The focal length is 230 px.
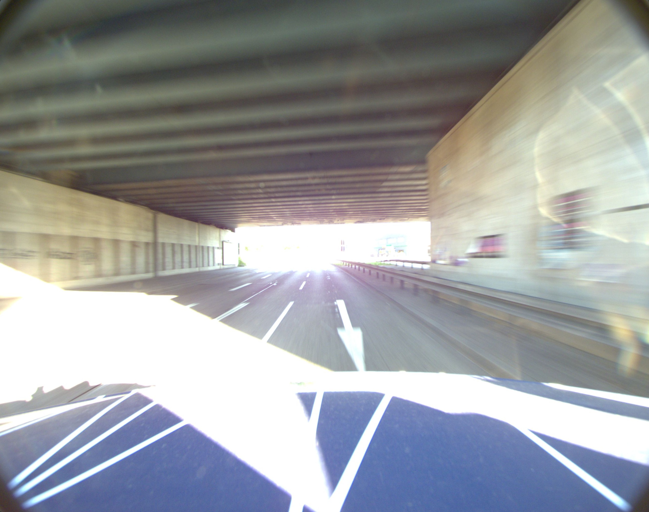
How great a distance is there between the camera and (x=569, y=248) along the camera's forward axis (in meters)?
3.14

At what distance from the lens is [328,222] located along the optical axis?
24.4m

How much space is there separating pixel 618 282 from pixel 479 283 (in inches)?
93.9

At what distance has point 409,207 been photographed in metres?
16.6

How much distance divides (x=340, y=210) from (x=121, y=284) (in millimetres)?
14522

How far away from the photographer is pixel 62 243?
9987 mm

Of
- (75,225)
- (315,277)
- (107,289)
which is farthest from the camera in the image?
(315,277)

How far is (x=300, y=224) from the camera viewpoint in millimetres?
25776

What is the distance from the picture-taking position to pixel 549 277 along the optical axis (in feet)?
11.4

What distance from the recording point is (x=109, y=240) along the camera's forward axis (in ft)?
39.7

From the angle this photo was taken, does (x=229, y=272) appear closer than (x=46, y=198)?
No

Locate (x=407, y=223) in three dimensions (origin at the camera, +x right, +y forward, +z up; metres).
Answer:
(9.22, 25.65, 3.96)

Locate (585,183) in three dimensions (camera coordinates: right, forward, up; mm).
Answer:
(3380, 2966, 976)

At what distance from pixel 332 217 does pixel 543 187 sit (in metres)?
18.1

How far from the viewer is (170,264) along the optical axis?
1685cm

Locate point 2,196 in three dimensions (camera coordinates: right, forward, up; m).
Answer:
(-11.50, 8.10, 2.21)

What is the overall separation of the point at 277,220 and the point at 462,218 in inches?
761

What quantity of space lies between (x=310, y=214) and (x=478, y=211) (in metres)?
15.4

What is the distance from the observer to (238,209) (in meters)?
16.9

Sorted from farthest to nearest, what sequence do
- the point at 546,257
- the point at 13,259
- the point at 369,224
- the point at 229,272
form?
1. the point at 369,224
2. the point at 229,272
3. the point at 13,259
4. the point at 546,257

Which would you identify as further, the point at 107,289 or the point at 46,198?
the point at 107,289

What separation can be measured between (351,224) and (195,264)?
1624cm

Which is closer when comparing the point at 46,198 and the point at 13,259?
the point at 13,259
